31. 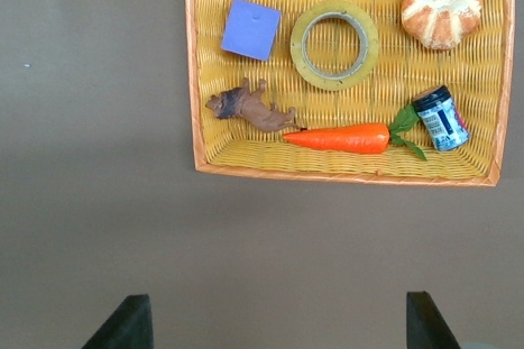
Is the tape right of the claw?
yes

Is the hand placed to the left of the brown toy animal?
no

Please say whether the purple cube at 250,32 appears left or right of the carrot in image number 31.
left

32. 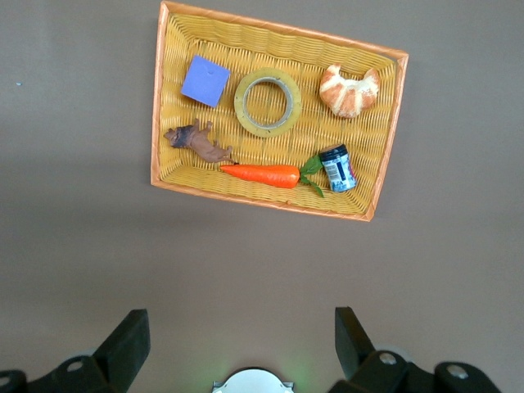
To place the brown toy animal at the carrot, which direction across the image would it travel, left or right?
right

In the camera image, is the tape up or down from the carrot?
up

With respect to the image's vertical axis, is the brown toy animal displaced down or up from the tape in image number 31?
down

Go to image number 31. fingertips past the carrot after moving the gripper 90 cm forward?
yes

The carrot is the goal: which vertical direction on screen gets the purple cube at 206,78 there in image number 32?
down

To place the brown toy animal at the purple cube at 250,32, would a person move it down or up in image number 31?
up

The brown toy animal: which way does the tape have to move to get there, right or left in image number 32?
left

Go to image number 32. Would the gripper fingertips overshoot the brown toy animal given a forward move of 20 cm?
no

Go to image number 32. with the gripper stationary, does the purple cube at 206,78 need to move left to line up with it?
no

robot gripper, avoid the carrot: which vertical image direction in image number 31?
down

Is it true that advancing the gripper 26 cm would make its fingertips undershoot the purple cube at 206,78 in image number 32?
yes

